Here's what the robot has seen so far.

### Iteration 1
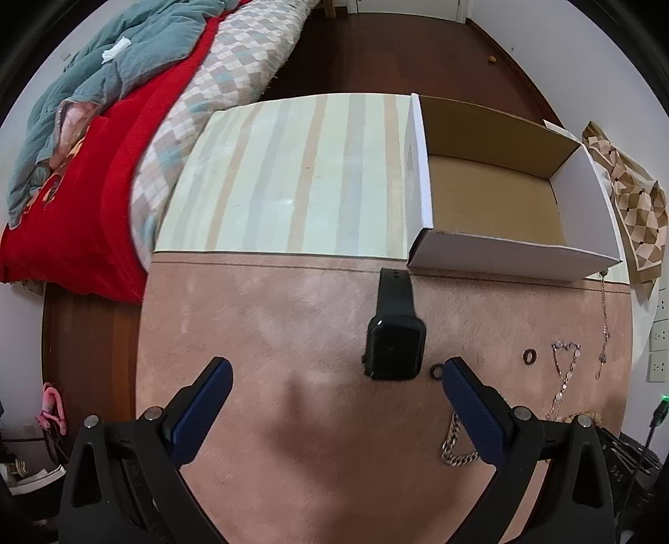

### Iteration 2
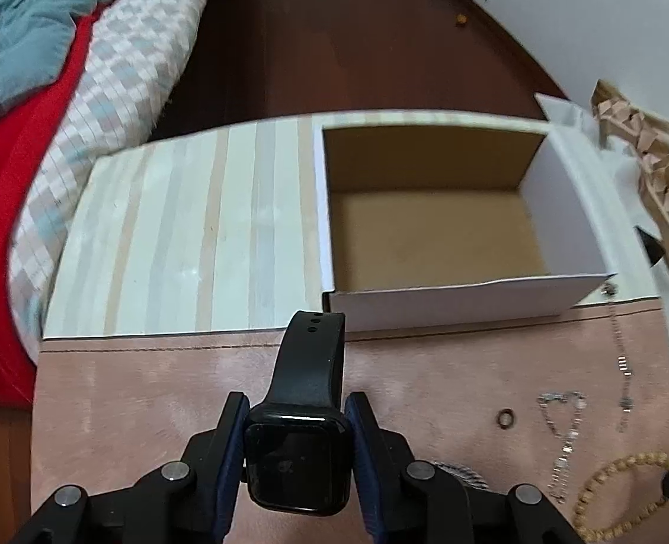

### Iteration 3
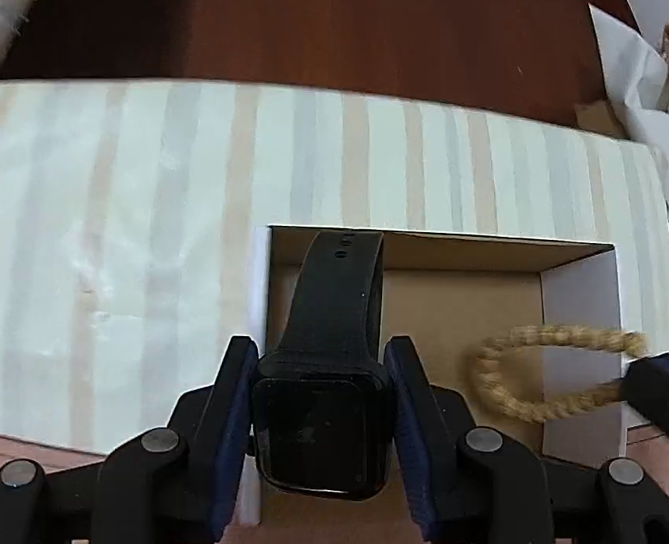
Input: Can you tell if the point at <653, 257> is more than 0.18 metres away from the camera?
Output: Yes.
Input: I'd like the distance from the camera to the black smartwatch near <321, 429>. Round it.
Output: Approx. 0.11 metres.
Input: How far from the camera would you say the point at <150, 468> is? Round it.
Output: Approx. 0.07 metres.
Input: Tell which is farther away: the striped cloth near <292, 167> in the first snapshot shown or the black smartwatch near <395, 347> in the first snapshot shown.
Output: The striped cloth.
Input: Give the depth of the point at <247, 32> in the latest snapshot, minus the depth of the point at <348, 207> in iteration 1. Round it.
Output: 0.55 metres.
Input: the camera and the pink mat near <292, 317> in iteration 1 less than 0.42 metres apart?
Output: Yes.
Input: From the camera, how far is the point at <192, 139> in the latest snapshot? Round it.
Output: Approx. 0.26 metres.
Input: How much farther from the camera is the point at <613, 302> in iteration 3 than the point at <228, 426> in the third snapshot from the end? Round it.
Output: 0.04 metres.
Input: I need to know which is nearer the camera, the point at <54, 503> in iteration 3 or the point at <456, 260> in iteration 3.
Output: The point at <54, 503> in iteration 3.
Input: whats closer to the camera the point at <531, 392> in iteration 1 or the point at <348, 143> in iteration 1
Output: The point at <531, 392> in iteration 1.
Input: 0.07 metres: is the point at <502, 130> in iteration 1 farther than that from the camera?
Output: Yes.
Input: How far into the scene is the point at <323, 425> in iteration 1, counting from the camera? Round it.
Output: Approx. 0.17 metres.
